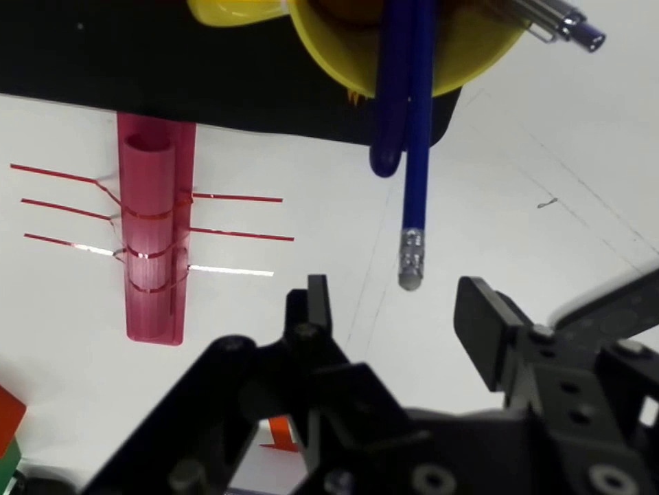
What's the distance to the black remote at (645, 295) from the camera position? approx. 359 millimetres
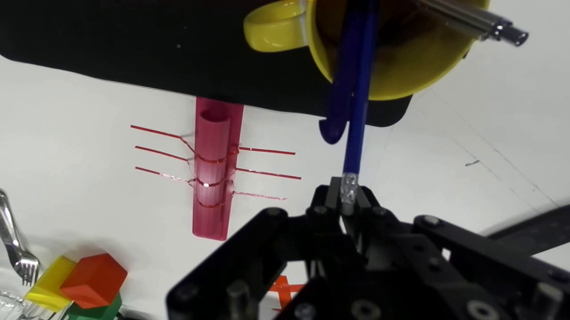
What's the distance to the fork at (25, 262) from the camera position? approx. 448 millimetres
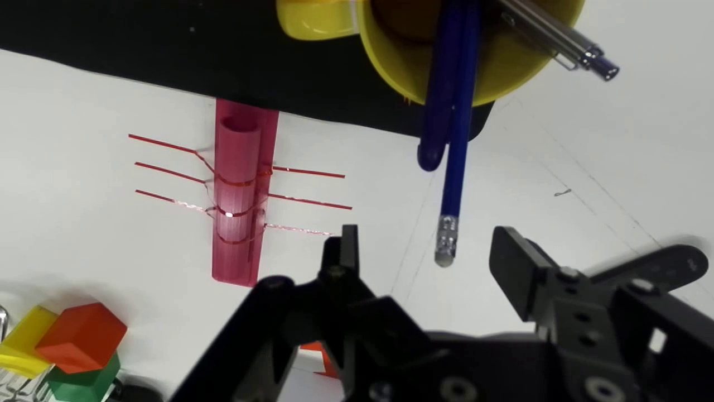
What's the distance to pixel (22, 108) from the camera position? approx. 280 millimetres
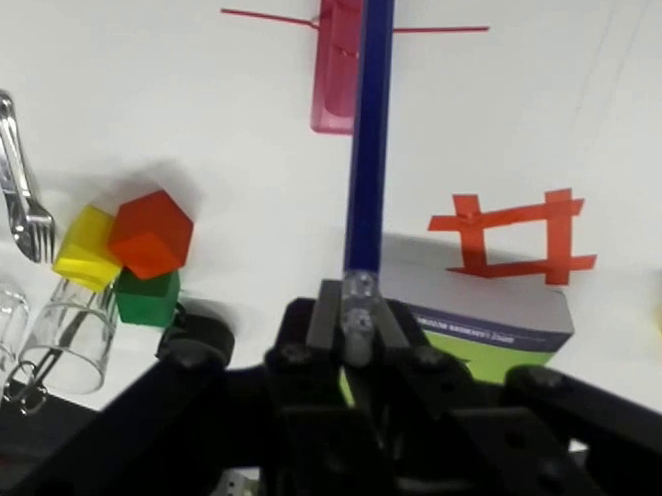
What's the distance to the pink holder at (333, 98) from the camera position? approx. 464 millimetres
